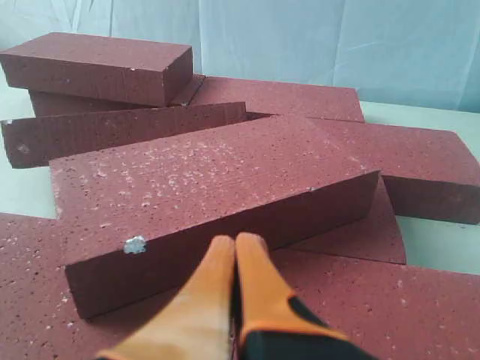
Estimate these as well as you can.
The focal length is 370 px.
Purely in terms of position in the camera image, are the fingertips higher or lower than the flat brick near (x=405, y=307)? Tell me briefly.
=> In the camera image, the fingertips appear higher than the flat brick near (x=405, y=307).
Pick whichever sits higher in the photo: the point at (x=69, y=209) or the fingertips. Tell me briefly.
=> The point at (x=69, y=209) is higher in the photo.
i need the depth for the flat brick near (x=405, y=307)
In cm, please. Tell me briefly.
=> It's 25.2 centimeters away.
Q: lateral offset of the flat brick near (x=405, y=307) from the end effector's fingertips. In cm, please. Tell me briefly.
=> 11.4 centimeters to the right.
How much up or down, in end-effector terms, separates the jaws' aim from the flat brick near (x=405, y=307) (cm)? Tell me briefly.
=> A correction of 10.8 centimeters down.
